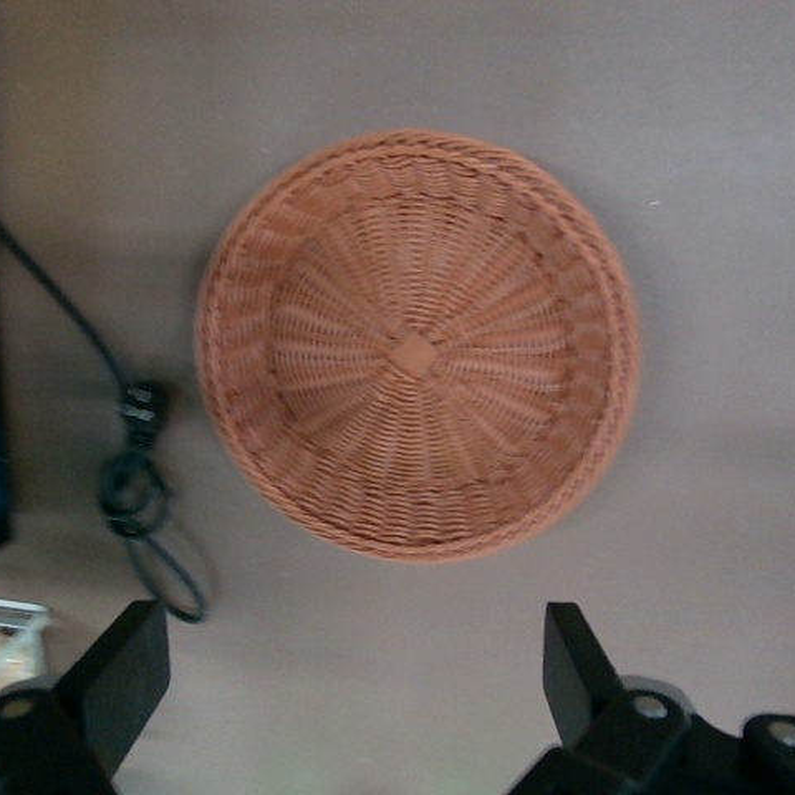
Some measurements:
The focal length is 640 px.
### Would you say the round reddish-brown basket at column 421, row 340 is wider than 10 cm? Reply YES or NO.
YES

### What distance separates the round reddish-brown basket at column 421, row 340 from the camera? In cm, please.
approximately 46.1 cm

